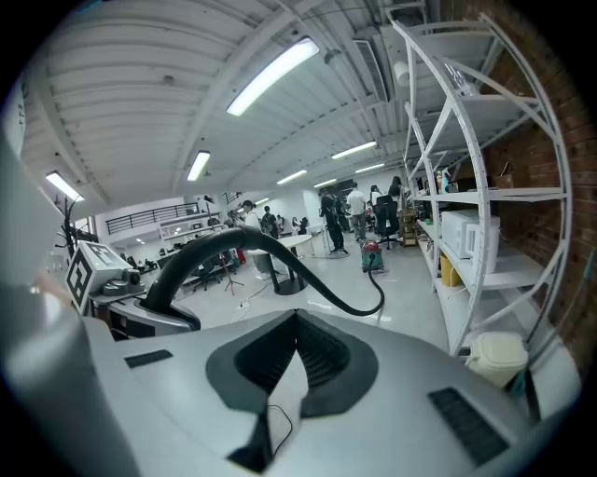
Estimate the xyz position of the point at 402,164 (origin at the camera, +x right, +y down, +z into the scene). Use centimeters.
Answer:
(434.6, -323.7, 460.0)

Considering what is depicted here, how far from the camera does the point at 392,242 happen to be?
310.8 centimetres

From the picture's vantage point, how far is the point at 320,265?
2.85 m

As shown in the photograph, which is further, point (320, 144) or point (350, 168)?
point (350, 168)

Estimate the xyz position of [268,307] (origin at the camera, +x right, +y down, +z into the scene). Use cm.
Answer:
(-39.0, 87.3, 175.1)

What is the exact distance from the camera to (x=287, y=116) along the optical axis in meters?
2.02

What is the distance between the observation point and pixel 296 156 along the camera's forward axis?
379.1 centimetres

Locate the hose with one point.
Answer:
(307,279)

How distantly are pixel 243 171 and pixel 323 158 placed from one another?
264.9cm

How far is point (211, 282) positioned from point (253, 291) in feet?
5.60

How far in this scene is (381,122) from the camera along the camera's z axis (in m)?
2.42

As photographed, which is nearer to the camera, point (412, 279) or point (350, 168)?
point (412, 279)

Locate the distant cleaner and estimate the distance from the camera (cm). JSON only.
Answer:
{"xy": [370, 257], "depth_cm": 197.8}

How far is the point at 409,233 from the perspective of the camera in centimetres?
291.9

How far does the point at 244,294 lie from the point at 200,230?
2623 mm

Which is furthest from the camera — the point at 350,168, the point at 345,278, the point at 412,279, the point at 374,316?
the point at 350,168

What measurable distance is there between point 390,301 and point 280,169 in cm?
480.1

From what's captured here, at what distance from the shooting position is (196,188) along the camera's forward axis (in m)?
3.79

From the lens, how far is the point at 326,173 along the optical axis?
5.33 m
